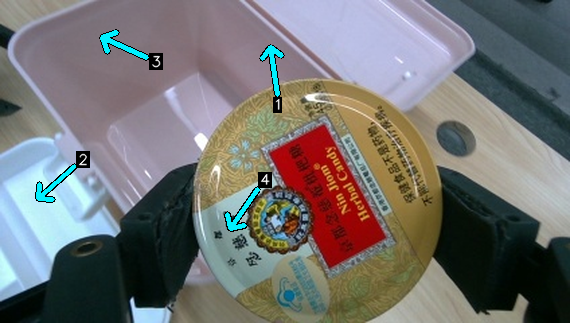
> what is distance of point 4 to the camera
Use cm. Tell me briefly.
That's 7.6 centimeters.
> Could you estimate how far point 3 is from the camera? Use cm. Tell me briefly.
About 23.9 centimeters.
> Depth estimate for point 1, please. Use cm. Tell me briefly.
Point 1 sits about 25.0 centimeters away.
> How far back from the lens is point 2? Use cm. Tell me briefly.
I'd estimate 27.6 centimeters.
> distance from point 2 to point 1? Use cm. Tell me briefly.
26.1 centimeters
